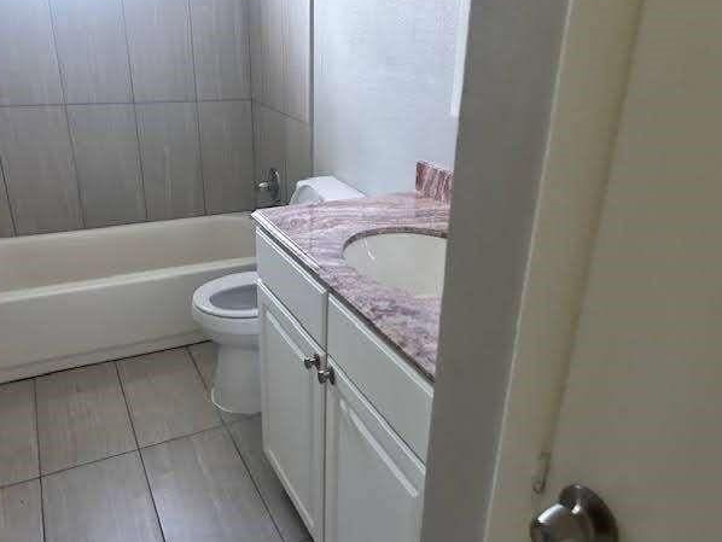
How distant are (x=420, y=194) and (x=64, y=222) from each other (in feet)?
6.76

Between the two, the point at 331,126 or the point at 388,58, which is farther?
the point at 331,126

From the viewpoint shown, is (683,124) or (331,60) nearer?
(683,124)

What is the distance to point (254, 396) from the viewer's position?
2.24 metres

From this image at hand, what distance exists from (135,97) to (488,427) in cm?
281

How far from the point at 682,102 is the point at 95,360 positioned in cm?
259

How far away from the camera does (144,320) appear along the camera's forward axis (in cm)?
255

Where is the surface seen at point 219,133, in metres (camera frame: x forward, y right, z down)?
(3.17, -0.77, -0.75)

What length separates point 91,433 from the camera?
2108 millimetres

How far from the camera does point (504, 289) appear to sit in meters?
0.57

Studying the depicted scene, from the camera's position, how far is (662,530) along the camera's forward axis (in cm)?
45

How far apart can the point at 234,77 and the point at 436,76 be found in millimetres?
1744

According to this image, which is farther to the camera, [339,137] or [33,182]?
[33,182]

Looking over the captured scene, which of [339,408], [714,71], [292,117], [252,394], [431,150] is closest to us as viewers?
[714,71]

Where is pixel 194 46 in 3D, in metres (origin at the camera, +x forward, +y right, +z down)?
(2.95, -0.84, -1.13)

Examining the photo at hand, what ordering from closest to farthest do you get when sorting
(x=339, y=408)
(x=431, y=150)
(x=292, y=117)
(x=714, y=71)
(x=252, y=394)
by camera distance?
(x=714, y=71) → (x=339, y=408) → (x=431, y=150) → (x=252, y=394) → (x=292, y=117)

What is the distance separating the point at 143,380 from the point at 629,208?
92.5 inches

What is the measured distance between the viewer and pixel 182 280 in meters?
2.57

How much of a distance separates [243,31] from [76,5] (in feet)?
2.54

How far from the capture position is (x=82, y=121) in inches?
112

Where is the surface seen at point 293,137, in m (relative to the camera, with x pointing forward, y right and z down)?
(2.73, -0.31, -0.62)

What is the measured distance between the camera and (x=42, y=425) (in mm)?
2142

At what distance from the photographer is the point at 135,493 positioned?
1.85m
